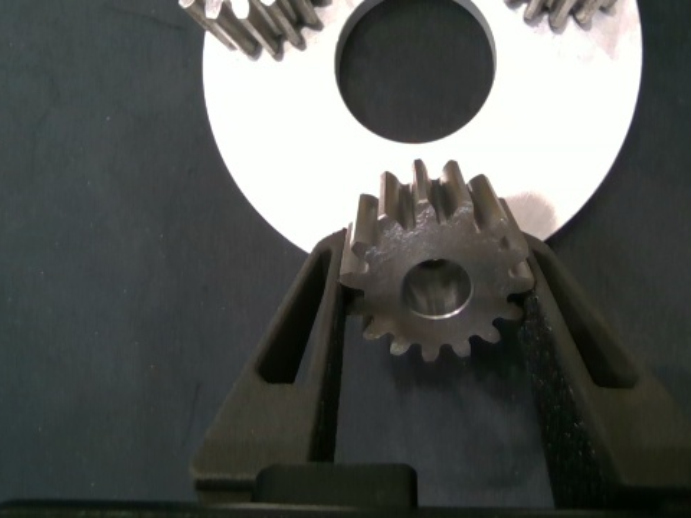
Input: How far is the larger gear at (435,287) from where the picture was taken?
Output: 10.8cm
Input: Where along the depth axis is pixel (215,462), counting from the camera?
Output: 6.7cm
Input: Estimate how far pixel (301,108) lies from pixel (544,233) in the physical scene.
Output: 8.8cm
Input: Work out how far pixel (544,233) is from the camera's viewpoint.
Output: 14.4cm
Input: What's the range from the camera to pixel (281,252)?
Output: 16.2cm
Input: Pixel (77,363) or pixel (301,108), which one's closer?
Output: pixel (301,108)
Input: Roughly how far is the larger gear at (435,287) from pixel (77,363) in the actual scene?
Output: 13.9cm
